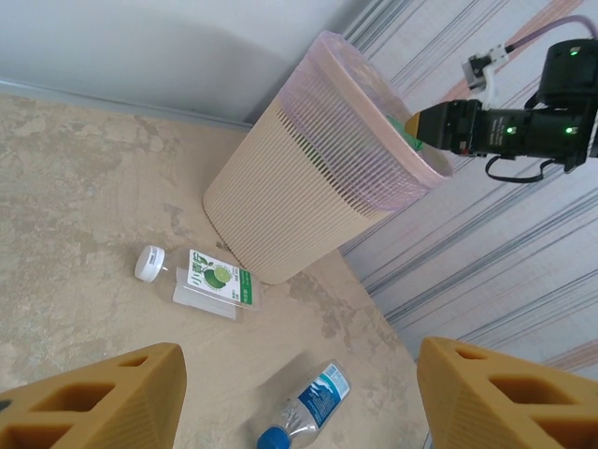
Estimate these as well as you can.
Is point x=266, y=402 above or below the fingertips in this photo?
Below

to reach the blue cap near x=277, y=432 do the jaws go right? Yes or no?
No

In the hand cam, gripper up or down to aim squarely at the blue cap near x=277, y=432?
down

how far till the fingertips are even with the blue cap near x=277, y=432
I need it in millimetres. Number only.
175

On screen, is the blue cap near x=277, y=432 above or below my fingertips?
Below

